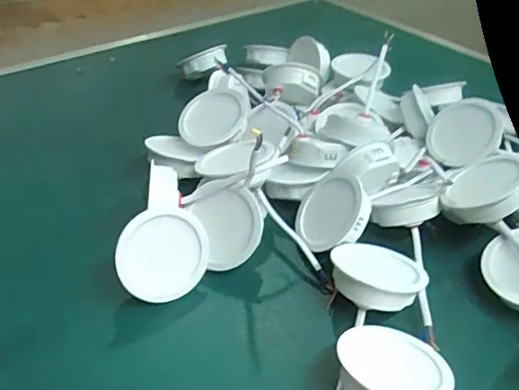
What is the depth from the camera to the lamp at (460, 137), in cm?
50.6
